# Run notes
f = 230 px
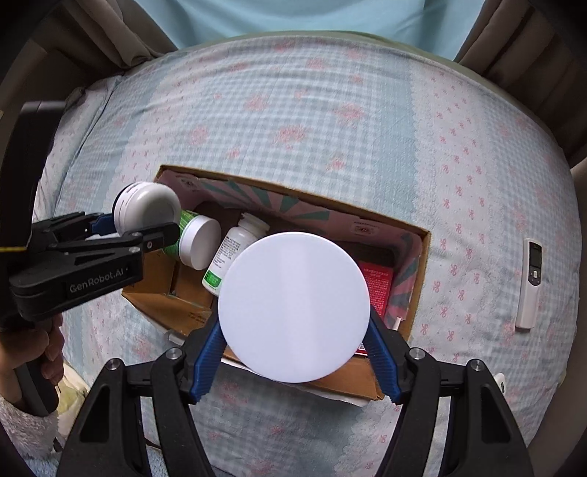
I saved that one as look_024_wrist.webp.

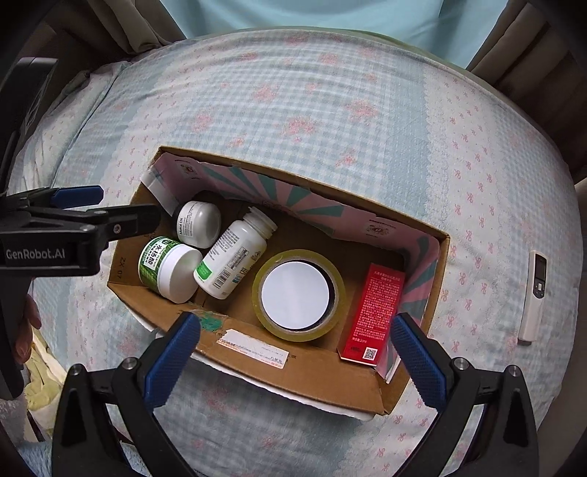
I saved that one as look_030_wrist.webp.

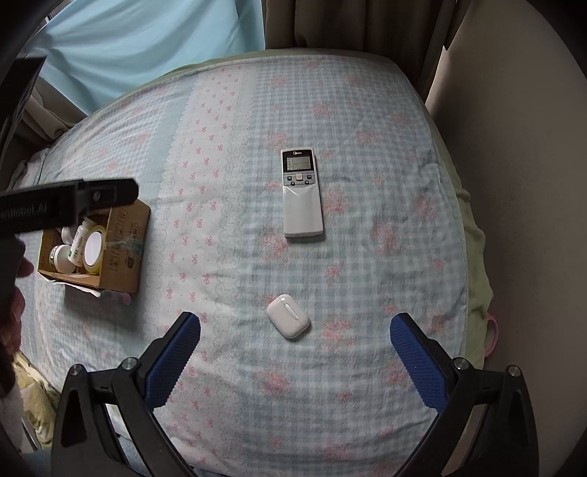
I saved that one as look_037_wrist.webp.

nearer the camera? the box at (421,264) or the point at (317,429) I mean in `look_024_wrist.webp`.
The box at (421,264), by the look of it.

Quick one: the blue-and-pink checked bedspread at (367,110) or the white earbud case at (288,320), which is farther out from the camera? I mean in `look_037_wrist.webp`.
I'd go with the blue-and-pink checked bedspread.

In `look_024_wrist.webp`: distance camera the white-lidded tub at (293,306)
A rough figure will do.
The camera is 94 millimeters from the white-lidded tub at (293,306).

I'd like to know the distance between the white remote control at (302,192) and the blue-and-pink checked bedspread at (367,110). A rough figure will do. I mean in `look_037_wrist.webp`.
Somewhere around 250 millimeters.

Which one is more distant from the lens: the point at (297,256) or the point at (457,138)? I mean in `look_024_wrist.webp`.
The point at (457,138) is farther.

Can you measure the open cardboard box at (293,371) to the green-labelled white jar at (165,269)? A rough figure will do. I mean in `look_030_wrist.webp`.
approx 164 millimeters

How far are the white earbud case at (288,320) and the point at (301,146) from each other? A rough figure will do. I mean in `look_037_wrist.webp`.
About 286 millimeters, straight-line.

